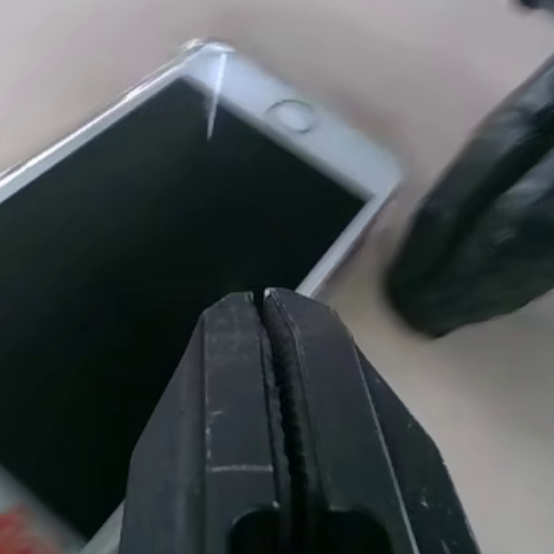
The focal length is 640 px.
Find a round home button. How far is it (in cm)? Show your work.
Position in the image: (293, 114)
Edges: (273, 104), (315, 125)
Size in the image = sqrt((315 - 273)^2 + (125 - 104)^2) = 47 px
Actual size: about 1.1 cm
Distance = focal length * actual size / size in the image = 640 * 1.1 / 47 = 15.0 cm
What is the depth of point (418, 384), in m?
0.123
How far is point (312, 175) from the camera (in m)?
0.141
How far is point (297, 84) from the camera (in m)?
0.167
